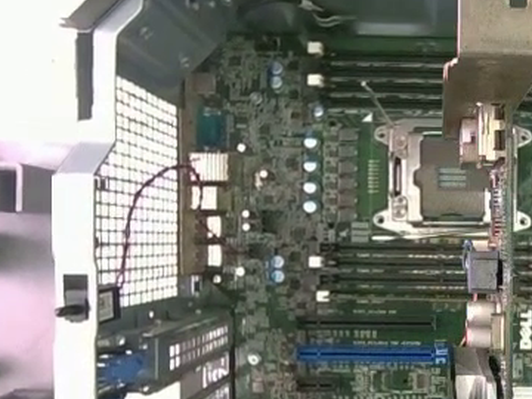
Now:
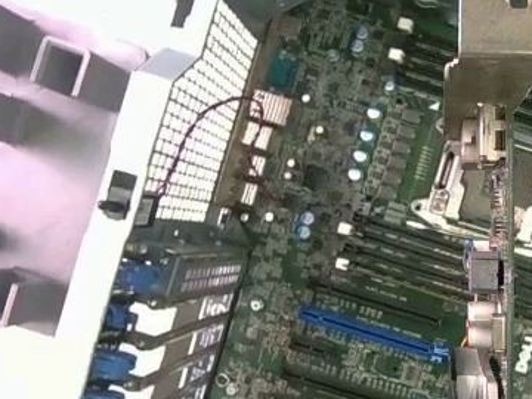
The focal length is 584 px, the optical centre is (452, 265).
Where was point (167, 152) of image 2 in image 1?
[115, 241]
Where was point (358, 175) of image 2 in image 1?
[314, 206]
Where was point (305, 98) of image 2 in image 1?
[240, 147]
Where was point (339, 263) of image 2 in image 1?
[320, 296]
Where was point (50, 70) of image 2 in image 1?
out of view
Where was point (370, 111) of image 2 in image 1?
[307, 141]
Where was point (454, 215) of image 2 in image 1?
[417, 217]
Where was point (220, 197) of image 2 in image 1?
[187, 266]
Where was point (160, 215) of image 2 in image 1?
[127, 303]
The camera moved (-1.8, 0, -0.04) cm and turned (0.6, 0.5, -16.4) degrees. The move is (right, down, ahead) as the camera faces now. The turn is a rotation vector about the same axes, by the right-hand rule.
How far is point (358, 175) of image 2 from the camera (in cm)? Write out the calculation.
Same point in image 1: (314, 206)
Lens distortion: small
With the camera's turn undone = (314, 206) rotated by (-0.6, -0.5, 16.4) degrees = (330, 175)
Disparity in x = 330 - 358 = -28 px
Pixels from centre = 330 - 452 = -122 px
Depth = (focal length * move right - pixels from centre * move ahead) / disparity = (584 * (-1.8) - (-122) * (-0.04)) / (-28) = (-1051.2 - 4.88) / (-28) = -1056.08 / (-28) = 37.7 cm
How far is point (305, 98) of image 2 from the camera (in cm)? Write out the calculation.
Same point in image 1: (240, 147)
Lens distortion: small
With the camera's turn undone = (240, 147) rotated by (-0.6, -0.5, 16.4) degrees = (276, 97)
Disparity in x = 276 - 305 = -29 px
Pixels from centre = 276 - 452 = -176 px
Depth = (focal length * move right - pixels from centre * move ahead) / disparity = (584 * (-1.8) - (-176) * (-0.04)) / (-29) = (-1051.2 - 7.04) / (-29) = -1058.24 / (-29) = 36.5 cm
